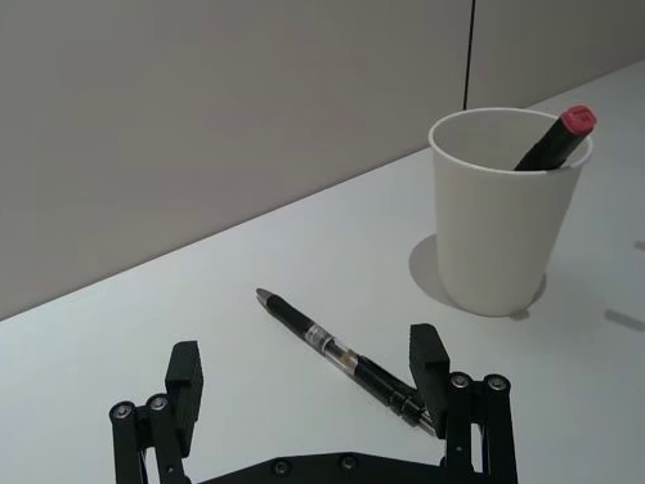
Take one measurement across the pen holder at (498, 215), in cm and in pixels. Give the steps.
Real size ≈ 12.6 cm
Edges: (450, 296), (523, 109)
Size in the image = √((523 − 450)² + (296 − 109)²) = 201 px
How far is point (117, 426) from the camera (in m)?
0.144
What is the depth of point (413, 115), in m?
0.495
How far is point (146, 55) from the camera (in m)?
0.333
